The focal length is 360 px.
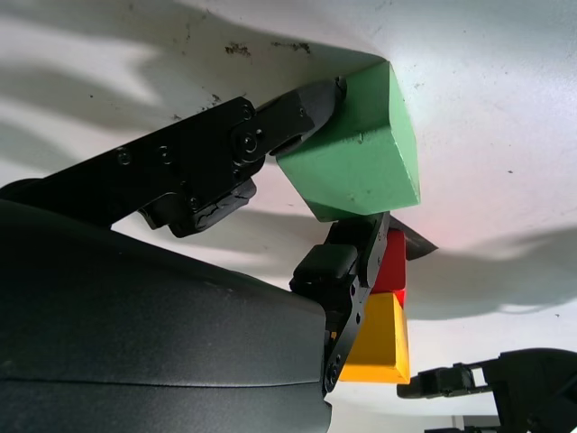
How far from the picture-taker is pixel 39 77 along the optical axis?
0.181 metres

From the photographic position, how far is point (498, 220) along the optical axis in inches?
8.92

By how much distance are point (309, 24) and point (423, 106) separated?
0.065 metres

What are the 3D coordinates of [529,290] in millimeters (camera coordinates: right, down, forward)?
(196, 61, 294)

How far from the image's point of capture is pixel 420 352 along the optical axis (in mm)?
425

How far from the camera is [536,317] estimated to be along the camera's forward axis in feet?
1.087

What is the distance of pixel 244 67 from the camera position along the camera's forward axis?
162 mm

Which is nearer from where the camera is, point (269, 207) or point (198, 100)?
point (198, 100)

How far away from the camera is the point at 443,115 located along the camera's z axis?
0.170 metres

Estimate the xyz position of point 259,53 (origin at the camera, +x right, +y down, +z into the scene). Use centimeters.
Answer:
(-1.6, -7.2, 15.6)

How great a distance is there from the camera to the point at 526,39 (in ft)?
0.455

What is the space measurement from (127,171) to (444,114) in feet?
0.486

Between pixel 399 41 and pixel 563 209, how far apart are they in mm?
154

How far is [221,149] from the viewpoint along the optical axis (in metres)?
0.088

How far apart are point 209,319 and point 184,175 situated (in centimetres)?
3.5

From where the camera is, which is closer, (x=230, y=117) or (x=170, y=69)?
(x=230, y=117)

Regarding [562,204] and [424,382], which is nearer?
[562,204]

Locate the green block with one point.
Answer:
(356, 153)
